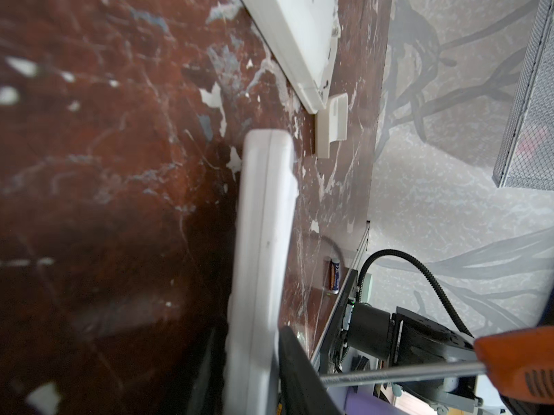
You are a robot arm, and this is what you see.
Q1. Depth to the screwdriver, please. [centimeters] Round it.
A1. 8 cm.

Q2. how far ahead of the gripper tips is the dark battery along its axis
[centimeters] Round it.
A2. 16 cm.

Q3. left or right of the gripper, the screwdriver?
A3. Right.

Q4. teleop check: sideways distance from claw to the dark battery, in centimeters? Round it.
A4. 11 cm to the right.

